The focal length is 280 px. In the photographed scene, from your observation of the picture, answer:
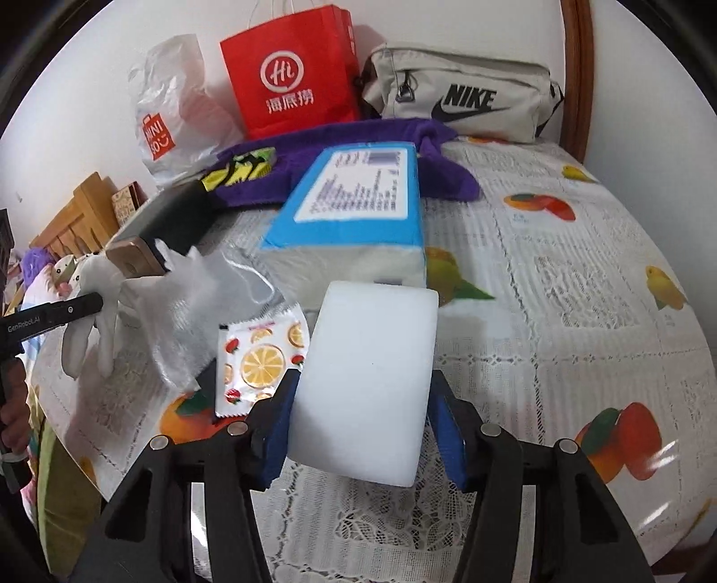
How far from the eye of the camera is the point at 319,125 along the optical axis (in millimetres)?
391

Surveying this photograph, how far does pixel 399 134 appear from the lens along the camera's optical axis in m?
0.366

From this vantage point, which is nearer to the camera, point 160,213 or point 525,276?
point 525,276

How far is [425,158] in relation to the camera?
241 mm

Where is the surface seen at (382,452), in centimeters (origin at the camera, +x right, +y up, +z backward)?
(0.6, -5.0, -8.5)

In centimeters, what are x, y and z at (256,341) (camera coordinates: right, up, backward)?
(-6.6, -2.3, -15.9)

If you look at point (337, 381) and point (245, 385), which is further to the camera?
point (245, 385)

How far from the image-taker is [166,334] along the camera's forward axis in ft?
0.535

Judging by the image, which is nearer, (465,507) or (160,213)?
(465,507)

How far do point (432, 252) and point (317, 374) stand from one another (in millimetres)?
141

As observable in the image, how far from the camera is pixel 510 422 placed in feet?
0.388

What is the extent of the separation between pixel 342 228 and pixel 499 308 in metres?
0.110

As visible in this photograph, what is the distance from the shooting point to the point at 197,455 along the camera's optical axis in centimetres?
6.2

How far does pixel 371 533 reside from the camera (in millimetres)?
94

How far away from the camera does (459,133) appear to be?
1.293 ft

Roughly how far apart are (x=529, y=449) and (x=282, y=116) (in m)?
0.575

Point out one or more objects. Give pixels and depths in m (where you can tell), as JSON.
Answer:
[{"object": "blue tissue pack", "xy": [353, 202], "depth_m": 0.152}, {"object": "fruit-print sachet", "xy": [260, 358], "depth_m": 0.153}, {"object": "white sponge block", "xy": [371, 381], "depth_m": 0.096}, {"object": "clear plastic bag", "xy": [210, 292]}, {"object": "grey Nike pouch", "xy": [461, 98], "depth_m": 0.341}]

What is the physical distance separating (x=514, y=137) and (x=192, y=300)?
0.533 metres
